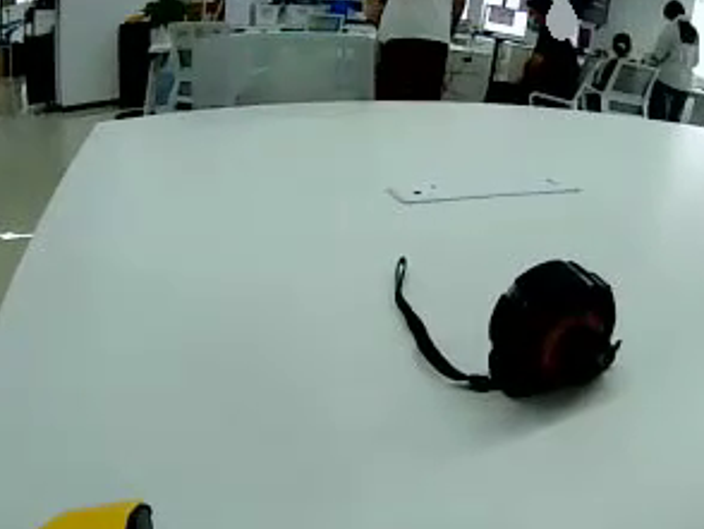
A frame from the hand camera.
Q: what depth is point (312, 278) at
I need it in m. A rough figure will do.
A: Looks like 0.45 m.
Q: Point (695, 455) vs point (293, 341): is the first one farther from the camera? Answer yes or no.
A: No
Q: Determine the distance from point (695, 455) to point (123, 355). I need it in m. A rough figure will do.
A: Straight line: 0.41 m.
